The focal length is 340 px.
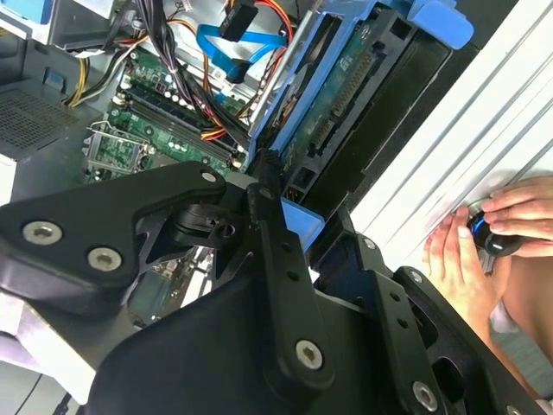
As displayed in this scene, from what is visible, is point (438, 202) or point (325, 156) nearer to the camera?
point (325, 156)

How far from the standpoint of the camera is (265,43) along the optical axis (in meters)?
0.278

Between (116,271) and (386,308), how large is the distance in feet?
0.206

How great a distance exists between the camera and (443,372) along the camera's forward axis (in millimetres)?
96

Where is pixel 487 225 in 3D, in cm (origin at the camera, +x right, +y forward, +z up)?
(26.7, 42.6, -2.4)

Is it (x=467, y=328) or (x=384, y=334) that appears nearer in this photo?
(x=384, y=334)

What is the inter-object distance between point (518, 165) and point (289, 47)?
0.355 m

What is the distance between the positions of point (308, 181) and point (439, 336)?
66 mm

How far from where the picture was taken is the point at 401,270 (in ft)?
0.384

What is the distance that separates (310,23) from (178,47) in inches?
7.89

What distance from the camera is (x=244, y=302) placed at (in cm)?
7.7

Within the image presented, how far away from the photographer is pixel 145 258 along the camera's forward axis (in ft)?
0.310

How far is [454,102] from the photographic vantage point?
394 mm

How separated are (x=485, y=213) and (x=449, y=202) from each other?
43mm

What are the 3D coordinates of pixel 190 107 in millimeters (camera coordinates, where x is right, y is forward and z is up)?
(-95, 387, 111)

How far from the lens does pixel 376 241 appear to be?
49.3 centimetres

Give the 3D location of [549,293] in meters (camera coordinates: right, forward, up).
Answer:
(0.456, 0.562, -0.145)

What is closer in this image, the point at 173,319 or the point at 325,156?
the point at 173,319

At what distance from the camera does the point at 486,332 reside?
0.493m

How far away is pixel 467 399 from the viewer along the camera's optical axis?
0.279 feet

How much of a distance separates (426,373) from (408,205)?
16.50 inches

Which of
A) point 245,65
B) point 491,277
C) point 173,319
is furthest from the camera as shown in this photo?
point 491,277

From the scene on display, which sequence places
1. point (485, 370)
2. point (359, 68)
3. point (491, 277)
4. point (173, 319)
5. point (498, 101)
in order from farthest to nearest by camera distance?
point (491, 277), point (498, 101), point (359, 68), point (485, 370), point (173, 319)
